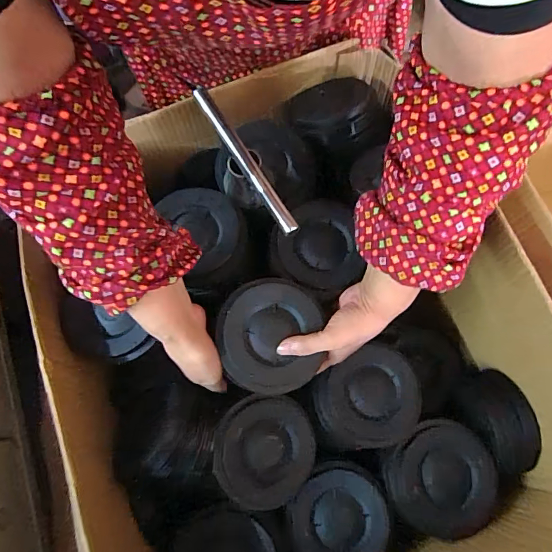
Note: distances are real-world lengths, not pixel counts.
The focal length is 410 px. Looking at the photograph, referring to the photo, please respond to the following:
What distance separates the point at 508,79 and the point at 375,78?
32.7 cm

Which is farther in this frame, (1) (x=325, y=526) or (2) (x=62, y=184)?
(1) (x=325, y=526)

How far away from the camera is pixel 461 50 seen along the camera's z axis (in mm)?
279

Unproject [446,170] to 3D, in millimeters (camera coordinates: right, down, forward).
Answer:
(137, -85, 331)

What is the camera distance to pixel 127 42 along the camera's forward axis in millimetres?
316

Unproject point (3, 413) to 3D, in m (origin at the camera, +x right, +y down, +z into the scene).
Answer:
(-0.329, 0.165, 0.495)

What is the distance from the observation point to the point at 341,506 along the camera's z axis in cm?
47.7

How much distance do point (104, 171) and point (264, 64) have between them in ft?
0.969

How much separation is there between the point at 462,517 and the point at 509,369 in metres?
0.177

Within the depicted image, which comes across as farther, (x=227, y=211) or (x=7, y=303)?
(x=7, y=303)

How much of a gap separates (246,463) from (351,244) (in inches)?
10.88

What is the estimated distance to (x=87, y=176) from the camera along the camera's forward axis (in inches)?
11.92

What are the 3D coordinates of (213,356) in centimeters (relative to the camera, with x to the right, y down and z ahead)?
(-6.5, 8.4, 42.7)

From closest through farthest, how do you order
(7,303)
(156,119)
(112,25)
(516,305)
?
(112,25)
(516,305)
(156,119)
(7,303)

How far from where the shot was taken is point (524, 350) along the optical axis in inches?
17.96

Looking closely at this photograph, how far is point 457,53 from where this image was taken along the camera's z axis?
0.283 metres

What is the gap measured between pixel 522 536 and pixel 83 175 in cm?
51.4

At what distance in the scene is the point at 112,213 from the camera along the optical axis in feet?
1.076

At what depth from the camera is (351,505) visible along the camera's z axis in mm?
477

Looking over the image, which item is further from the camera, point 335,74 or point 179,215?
point 335,74

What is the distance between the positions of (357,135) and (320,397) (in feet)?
1.113

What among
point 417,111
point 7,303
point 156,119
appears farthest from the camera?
point 7,303

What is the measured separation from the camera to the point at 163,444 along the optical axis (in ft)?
1.421
